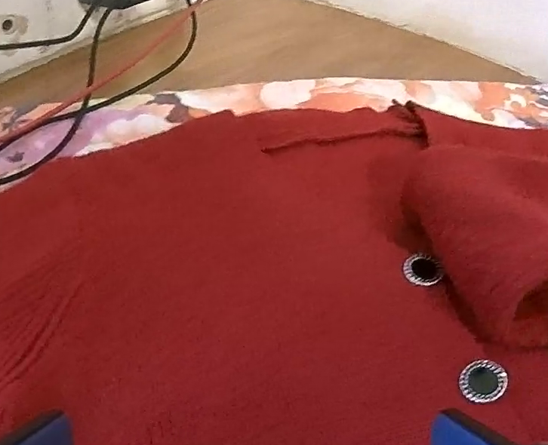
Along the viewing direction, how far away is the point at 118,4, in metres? Approximately 0.446 metres.
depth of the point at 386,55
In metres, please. Approximately 0.561 metres.
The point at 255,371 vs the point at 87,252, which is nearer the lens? The point at 255,371.
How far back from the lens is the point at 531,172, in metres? Approximately 0.309 metres.
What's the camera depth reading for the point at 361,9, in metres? Approximately 0.657 metres.
